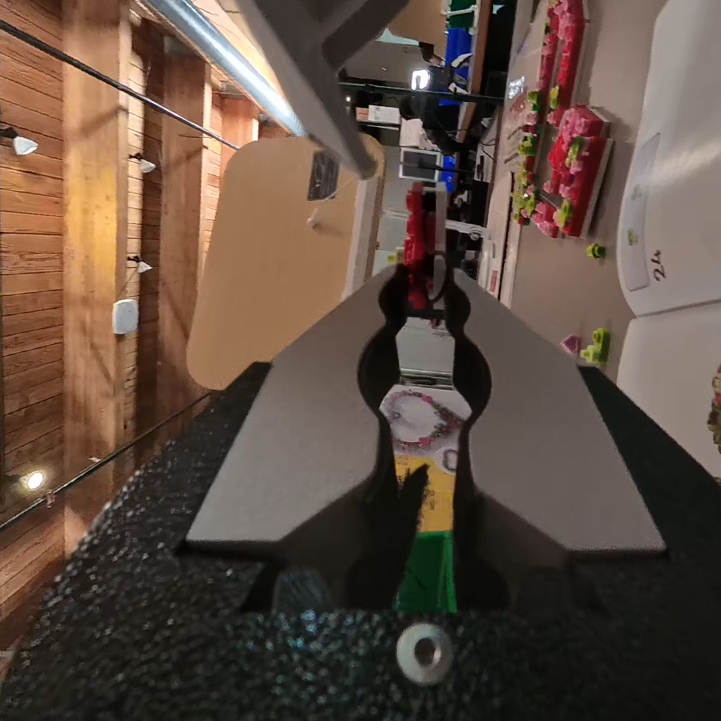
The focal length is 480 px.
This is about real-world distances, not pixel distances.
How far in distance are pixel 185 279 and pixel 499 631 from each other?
5.168 m

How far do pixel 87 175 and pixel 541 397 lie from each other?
412.3 centimetres

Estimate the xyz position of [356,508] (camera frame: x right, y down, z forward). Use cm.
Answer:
(0.0, 2.1, 7.2)

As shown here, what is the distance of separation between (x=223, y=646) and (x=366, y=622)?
15 mm

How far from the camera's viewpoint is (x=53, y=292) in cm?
363.2

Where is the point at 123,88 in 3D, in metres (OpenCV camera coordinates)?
(-1.455, -1.711, 3.070)

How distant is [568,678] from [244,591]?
0.125 feet

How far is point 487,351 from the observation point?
9.6 centimetres

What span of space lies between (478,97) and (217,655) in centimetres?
176.7

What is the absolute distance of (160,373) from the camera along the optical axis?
5093 millimetres

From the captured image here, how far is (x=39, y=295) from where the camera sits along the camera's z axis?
3.514 m

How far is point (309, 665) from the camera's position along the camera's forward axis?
5.2 centimetres

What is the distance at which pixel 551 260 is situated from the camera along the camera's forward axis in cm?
30.1

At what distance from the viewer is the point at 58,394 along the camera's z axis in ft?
12.609

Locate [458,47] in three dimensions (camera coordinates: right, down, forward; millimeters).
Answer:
(422, -1332, 1888)

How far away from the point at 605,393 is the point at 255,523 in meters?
0.063

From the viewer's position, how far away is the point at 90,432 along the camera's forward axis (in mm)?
3948

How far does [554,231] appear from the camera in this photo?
27.6cm
